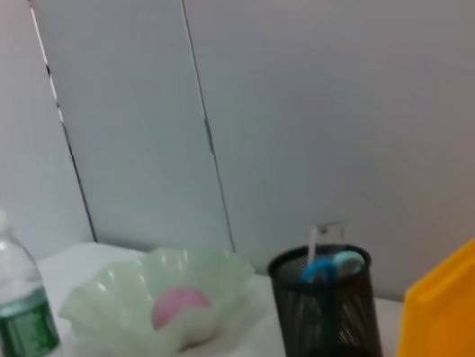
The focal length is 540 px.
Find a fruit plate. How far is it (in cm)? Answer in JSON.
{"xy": [116, 297], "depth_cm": 66.4}
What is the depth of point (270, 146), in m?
0.64
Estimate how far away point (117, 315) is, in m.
0.65
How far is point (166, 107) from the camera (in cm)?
76.2
